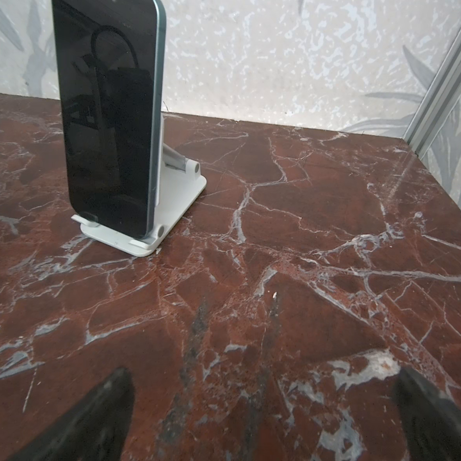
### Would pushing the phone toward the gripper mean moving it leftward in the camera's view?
no

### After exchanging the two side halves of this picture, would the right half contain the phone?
yes

